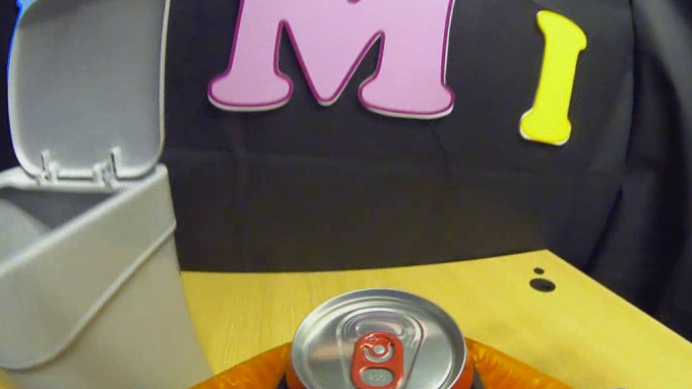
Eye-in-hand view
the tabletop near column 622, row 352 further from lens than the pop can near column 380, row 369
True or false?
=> true
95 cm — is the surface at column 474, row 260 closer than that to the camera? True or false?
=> true
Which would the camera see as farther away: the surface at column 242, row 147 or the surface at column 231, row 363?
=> The surface at column 242, row 147, it's more distant.
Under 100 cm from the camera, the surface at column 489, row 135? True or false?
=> true
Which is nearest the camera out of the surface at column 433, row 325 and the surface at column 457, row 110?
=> The surface at column 433, row 325, I think.
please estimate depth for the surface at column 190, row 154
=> Approximately 43.0 cm.
